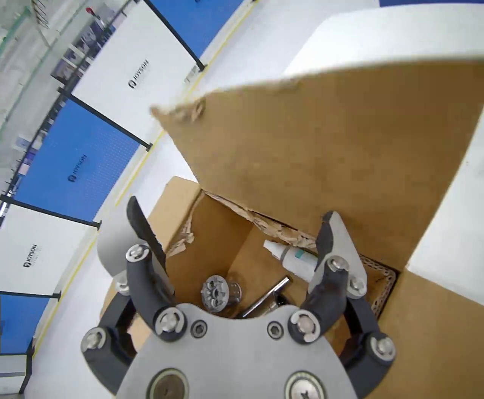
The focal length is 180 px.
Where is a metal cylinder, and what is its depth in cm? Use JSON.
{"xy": [219, 293], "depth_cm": 29.9}
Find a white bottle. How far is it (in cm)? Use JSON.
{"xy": [300, 262], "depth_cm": 25.7}
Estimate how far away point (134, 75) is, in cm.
219.7
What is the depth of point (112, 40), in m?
1.921
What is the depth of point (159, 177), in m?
2.124
